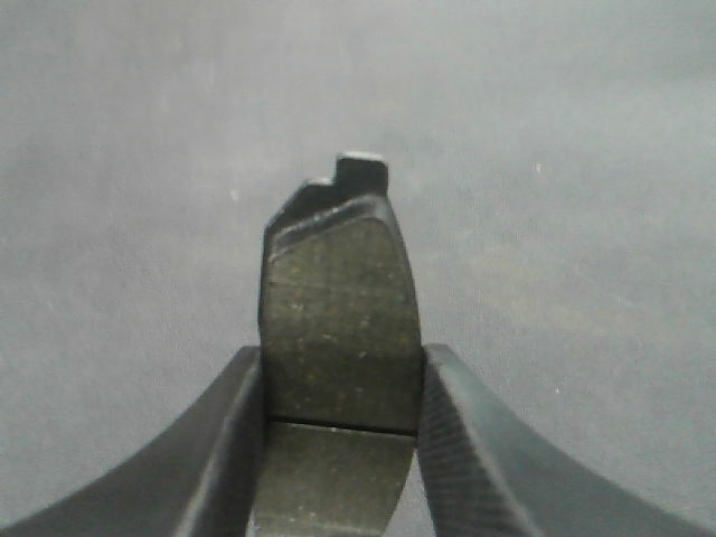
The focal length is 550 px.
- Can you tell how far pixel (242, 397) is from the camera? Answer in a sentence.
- Relative to the camera, pixel (242, 397) sits at a depth of 100mm.
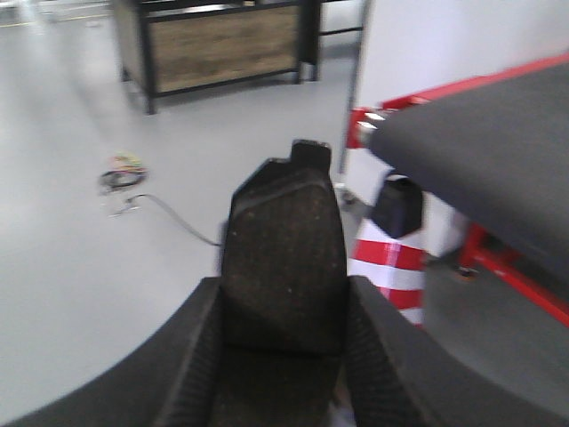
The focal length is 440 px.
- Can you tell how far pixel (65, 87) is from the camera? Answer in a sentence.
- Relative to the camera, pixel (65, 87) sits at a depth of 2922mm.
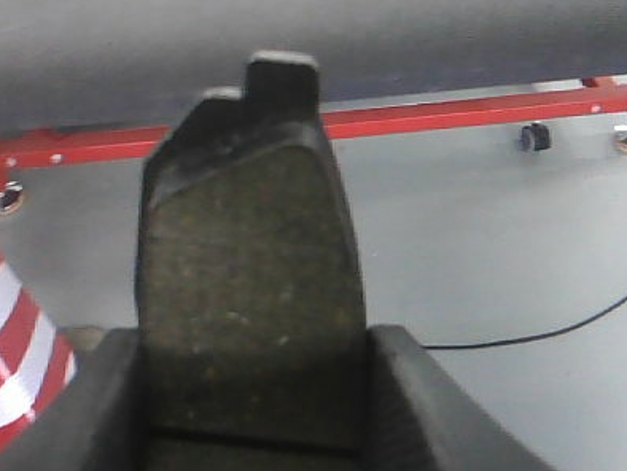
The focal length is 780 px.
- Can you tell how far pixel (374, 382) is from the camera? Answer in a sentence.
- Relative to the camera, pixel (374, 382) sits at a depth of 118mm.
